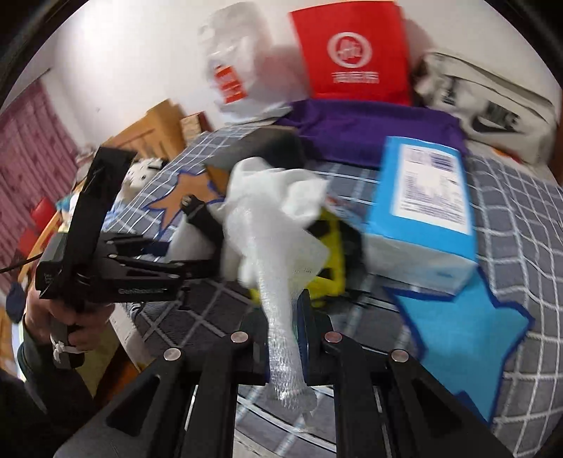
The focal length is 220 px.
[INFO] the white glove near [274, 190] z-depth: 185 mm
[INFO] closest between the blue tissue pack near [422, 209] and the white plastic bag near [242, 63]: The blue tissue pack
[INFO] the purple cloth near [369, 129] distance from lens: 339 mm
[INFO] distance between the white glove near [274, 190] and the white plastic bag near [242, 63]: 384 mm
